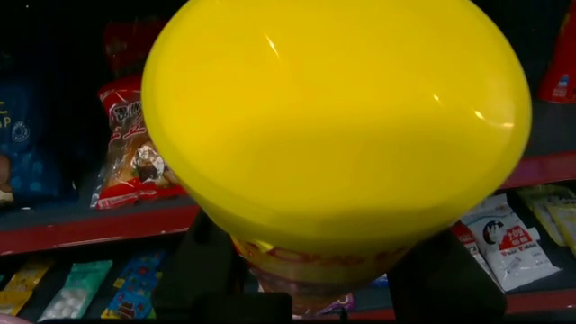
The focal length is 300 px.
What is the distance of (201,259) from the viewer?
0.074m

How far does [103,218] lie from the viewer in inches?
19.24

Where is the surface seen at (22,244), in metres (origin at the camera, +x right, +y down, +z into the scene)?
(-0.466, 0.135, 0.507)

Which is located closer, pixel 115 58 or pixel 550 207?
pixel 115 58

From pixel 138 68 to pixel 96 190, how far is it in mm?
263

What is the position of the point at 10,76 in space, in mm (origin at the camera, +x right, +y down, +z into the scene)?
(-538, -174, 559)

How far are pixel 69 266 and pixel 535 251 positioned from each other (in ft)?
4.598

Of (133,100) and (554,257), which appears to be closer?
(133,100)

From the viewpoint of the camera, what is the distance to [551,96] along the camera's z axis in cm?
50.1

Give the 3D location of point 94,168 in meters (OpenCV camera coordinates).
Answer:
(-0.417, 0.004, 0.617)

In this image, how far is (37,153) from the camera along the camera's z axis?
554mm

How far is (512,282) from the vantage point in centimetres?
66.6

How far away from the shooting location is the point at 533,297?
0.654 meters

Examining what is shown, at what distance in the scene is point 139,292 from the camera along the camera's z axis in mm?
812

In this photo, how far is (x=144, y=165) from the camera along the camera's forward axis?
0.484m

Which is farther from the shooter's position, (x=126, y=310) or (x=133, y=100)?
(x=126, y=310)

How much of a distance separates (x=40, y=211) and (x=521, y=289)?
1.010m

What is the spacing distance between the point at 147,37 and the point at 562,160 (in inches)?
28.86

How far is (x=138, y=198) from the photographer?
48.8 cm

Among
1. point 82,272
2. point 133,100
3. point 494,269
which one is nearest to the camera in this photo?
point 133,100

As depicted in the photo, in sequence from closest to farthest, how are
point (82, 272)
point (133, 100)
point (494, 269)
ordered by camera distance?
1. point (133, 100)
2. point (494, 269)
3. point (82, 272)

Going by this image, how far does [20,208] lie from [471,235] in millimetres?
987

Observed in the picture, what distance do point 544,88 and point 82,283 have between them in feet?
4.114
